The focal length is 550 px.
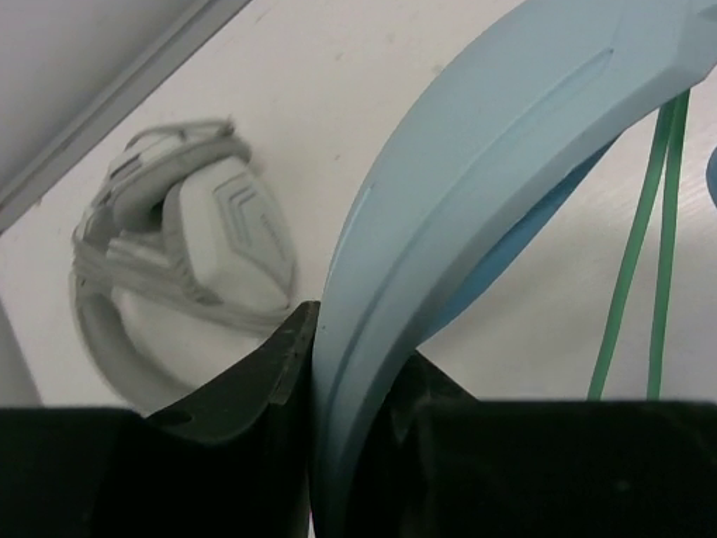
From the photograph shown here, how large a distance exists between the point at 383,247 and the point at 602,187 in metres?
0.311

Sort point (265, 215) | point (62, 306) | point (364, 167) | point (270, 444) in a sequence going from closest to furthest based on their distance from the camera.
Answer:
point (270, 444), point (265, 215), point (364, 167), point (62, 306)

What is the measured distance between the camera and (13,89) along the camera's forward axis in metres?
0.501

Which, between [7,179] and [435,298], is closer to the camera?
[435,298]

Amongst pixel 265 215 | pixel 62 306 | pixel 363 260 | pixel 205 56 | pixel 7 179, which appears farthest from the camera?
pixel 7 179

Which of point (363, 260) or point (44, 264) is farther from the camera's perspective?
point (44, 264)

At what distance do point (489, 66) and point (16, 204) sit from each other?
2.017 feet

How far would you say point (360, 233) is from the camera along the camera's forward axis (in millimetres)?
97

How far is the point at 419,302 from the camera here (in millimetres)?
80

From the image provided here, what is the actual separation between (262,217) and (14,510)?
355mm

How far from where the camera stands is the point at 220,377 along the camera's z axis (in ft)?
0.312

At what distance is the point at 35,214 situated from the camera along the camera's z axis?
0.542m

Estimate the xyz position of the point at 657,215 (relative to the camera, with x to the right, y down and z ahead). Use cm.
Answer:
(18.8, -3.4, 34.0)

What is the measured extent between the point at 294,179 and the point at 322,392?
355 millimetres

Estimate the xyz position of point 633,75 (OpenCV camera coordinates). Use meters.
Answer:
(0.037, -0.026, 0.072)

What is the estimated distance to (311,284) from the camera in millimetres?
424

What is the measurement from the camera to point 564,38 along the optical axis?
0.269ft

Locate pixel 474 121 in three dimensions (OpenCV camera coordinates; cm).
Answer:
(1.8, -2.3, 8.3)

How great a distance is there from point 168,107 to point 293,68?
127 millimetres

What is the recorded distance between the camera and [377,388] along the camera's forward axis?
0.086 metres

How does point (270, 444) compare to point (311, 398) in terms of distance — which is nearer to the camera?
point (270, 444)

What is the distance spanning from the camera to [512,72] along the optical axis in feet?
0.275

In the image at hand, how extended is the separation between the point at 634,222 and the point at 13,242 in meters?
0.561
